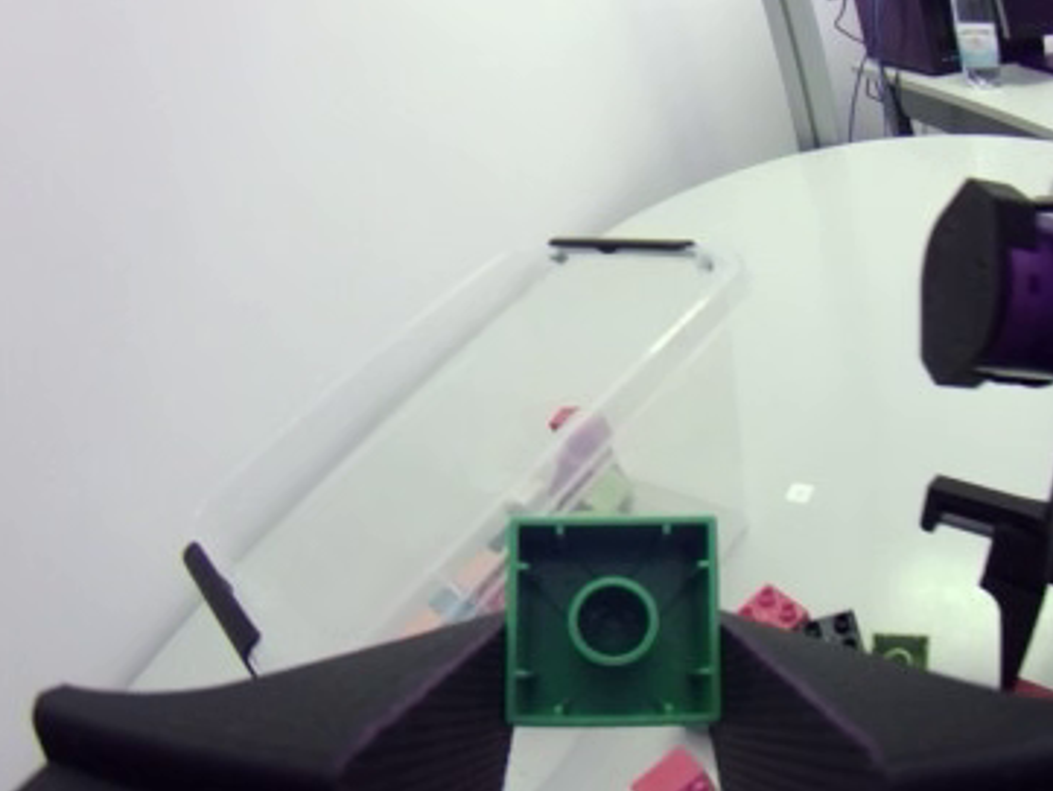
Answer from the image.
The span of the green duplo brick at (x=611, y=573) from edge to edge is 1.2 in.
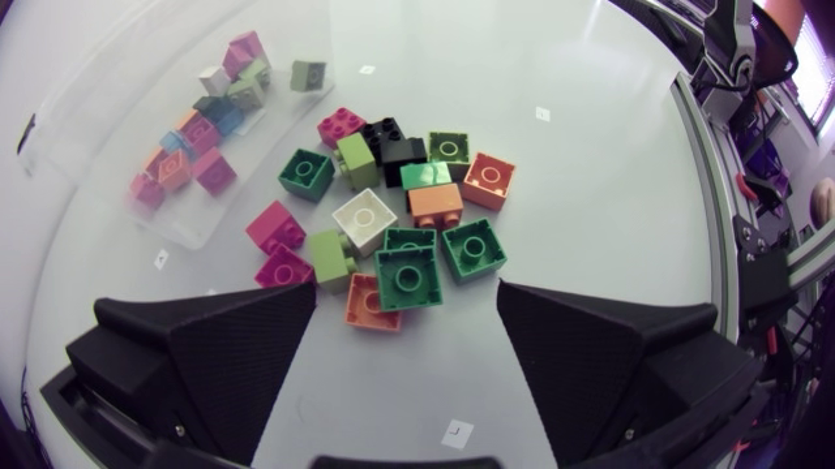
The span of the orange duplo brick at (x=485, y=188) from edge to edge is 1.3 in.
